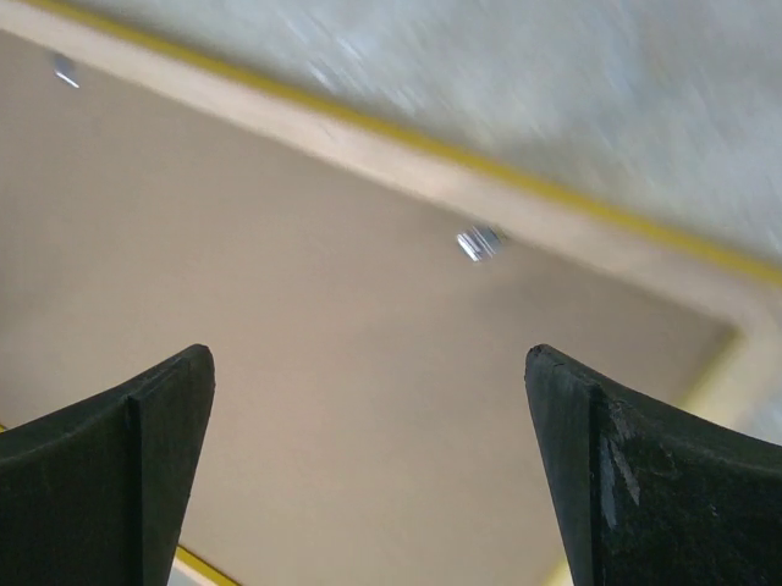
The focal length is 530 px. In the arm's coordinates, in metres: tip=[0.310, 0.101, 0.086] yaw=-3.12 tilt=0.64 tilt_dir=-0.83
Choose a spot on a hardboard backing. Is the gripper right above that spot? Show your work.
Hardboard backing: pixel (154, 235)
Going straight down, the gripper lands at: (454, 270)
Error right in the picture ~ -0.158 m
Error up in the picture ~ -0.005 m, ignoring height (the point only appears above the landing spot because of the viewpoint)
Picture right, in the arm's axes = (cos(yaw), sin(yaw)) = (cos(-3.12), sin(-3.12)) = (-1.000, -0.022)
Picture up, in the arm's axes = (-sin(yaw), cos(yaw)) = (0.022, -1.000)
Move = error right * picture right + error up * picture up = -0.158 * (-1.000, -0.022) + (-0.005) * (0.022, -1.000) = (0.158, 0.008) m
New position = tip + move = (0.310, 0.101) + (0.158, 0.008) = (0.468, 0.109) m
Distance to move = sqrt(0.158**2 + 0.008**2) = 0.158 m
Lined up (within 0.02 m)? 0.158 >= 0.02, so no
